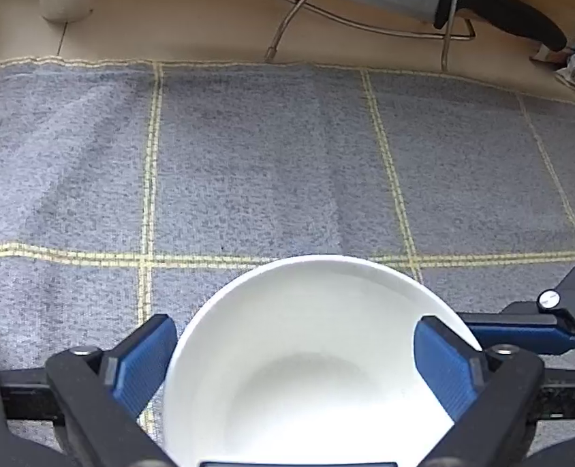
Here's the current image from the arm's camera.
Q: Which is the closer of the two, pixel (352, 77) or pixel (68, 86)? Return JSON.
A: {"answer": "pixel (68, 86)"}
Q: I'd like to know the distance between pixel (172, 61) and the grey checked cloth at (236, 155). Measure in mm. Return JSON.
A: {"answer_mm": 95}
